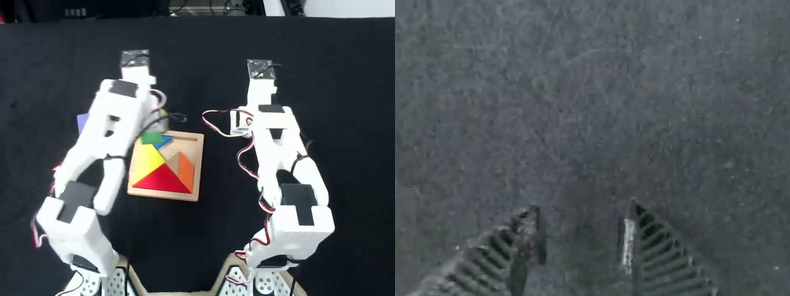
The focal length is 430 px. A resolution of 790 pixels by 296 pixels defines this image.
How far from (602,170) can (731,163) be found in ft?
0.131

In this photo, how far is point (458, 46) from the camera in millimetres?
134

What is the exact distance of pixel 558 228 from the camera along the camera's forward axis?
0.452 feet

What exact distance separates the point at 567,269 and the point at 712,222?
0.160 ft

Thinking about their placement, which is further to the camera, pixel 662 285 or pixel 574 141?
pixel 574 141

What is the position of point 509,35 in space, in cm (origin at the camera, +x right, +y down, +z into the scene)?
(-2.6, -3.5, 13.3)

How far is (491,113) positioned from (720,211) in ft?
0.257

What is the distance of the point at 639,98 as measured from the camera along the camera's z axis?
135mm

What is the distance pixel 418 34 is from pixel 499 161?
0.046 meters

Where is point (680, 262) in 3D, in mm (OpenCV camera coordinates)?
(21, 27, 103)

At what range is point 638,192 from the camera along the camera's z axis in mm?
137

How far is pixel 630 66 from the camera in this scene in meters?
0.134

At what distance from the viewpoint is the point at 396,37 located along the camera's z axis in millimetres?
133

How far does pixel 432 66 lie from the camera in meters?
0.134

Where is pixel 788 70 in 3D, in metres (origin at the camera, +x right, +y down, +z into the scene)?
(0.059, -0.023, 0.134)

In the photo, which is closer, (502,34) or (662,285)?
(662,285)

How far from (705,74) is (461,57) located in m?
0.076

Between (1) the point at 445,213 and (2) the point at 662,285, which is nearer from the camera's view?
(2) the point at 662,285

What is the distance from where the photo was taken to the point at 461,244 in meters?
0.138

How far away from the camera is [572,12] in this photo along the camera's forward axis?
13.3 centimetres
